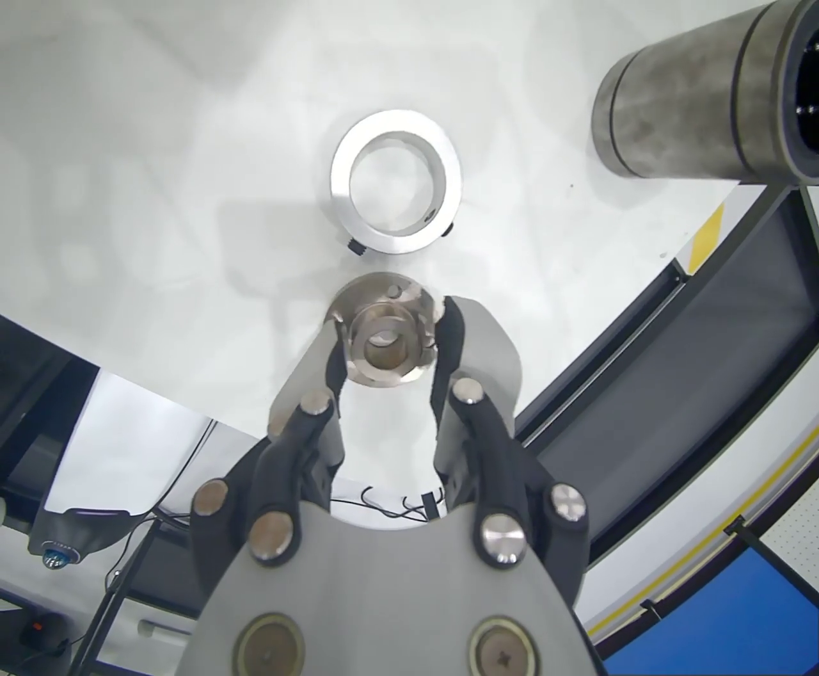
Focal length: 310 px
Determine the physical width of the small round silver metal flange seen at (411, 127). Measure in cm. 4.8
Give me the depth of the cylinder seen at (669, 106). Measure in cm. 8.7
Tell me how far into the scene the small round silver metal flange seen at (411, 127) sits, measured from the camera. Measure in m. 0.103
